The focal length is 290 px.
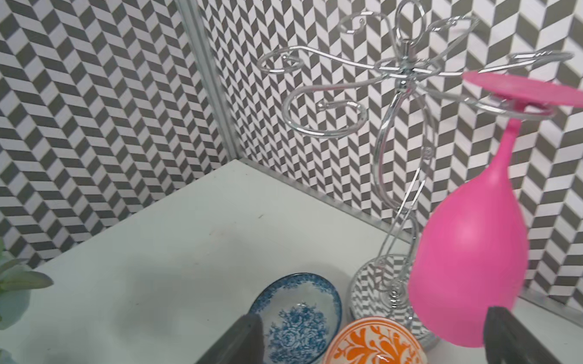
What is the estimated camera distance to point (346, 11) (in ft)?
1.298

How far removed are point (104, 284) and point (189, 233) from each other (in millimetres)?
138

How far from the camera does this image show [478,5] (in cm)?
27.0

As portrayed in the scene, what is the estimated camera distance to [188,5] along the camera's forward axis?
0.660 meters

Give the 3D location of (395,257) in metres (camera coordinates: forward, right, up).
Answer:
(0.465, 0.176, -0.118)

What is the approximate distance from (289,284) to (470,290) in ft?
0.932

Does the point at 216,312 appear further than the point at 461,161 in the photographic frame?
Yes

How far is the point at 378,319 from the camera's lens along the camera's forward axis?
1.101ft

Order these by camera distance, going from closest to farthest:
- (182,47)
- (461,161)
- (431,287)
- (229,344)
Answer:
(229,344)
(431,287)
(461,161)
(182,47)

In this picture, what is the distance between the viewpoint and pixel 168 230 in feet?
2.092

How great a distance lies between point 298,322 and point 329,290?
56 millimetres

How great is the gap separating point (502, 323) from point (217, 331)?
1.415 ft

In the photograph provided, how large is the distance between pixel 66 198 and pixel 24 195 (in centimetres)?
5.5

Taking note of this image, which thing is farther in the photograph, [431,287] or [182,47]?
[182,47]

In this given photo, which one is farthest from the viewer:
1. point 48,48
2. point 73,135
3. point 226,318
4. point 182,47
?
point 182,47

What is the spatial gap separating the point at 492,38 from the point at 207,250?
0.541 meters

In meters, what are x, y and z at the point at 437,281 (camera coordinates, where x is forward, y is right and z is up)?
(0.181, 0.097, -0.063)

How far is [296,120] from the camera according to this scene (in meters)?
0.593

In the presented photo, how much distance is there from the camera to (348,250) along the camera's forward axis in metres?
0.511

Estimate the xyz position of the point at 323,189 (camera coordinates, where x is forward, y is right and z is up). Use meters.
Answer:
(0.618, 0.074, -0.015)

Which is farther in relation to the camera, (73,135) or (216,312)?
(73,135)

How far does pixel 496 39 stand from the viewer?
10.76 inches

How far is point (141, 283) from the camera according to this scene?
540 millimetres
